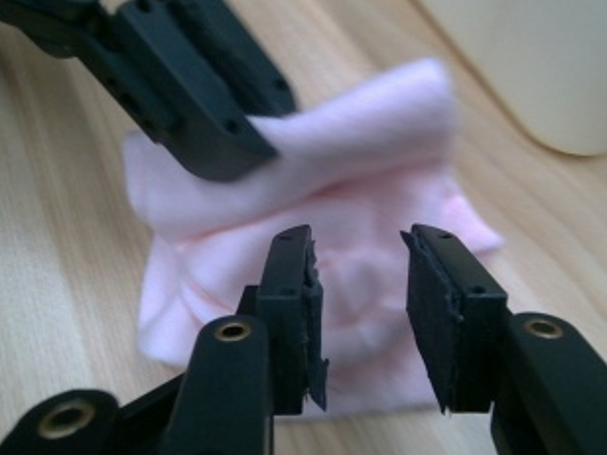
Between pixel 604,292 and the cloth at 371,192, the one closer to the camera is the cloth at 371,192.
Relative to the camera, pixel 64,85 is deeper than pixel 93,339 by 4.5 cm.
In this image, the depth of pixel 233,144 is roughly 8.7 cm.
